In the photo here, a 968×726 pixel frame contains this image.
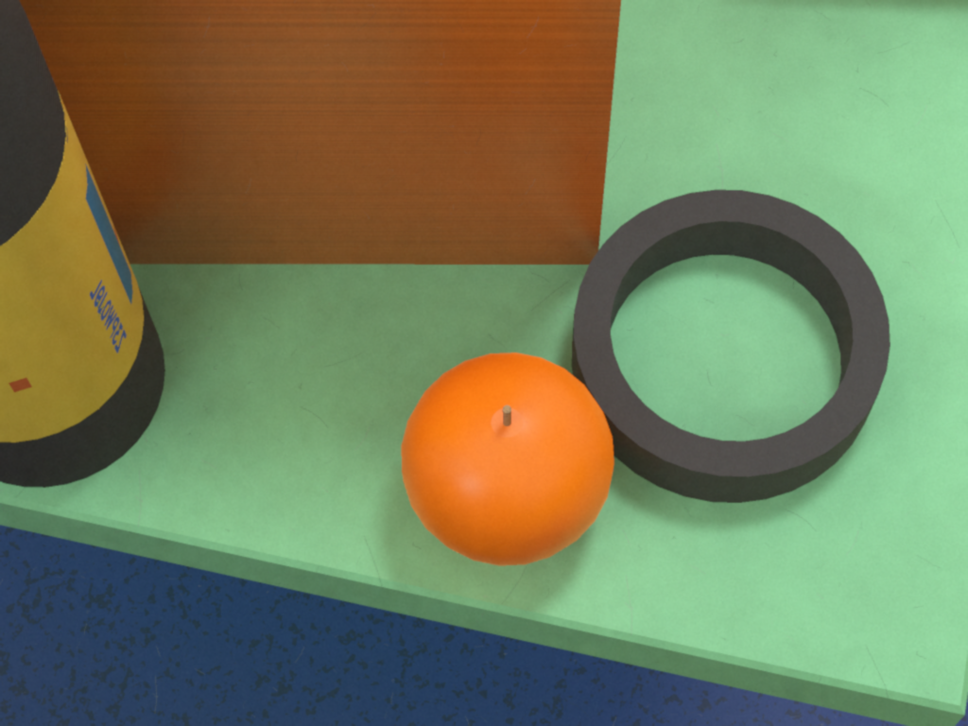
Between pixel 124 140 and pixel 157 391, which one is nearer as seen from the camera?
pixel 124 140

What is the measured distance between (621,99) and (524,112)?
0.121 metres

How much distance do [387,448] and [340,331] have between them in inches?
1.75

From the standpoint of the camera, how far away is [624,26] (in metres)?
0.670

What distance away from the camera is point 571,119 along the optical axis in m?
0.548

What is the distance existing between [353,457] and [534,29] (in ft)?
0.543

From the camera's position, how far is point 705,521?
1.956 feet

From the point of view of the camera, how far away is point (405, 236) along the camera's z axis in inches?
24.24

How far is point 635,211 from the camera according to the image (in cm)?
64.1

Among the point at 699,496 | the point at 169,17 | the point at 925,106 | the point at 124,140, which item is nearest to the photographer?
the point at 169,17

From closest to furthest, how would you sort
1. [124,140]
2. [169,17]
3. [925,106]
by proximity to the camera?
[169,17]
[124,140]
[925,106]

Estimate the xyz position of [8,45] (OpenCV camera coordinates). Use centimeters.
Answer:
(-11.0, -7.4, 44.1)

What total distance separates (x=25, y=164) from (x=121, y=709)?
1.098 metres

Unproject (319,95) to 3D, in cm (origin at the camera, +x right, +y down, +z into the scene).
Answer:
(-4.6, -7.6, 53.7)

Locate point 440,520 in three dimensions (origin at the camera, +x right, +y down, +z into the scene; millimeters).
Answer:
(-13, 46, 556)

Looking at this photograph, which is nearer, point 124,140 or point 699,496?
point 124,140

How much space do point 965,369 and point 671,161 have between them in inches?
4.75

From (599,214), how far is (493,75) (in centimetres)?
8.8

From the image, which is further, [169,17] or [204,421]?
[204,421]

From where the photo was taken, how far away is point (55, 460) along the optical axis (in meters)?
0.586

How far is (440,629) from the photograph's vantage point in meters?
1.515

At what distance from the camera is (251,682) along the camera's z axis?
1499 mm

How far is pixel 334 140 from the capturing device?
56.0cm
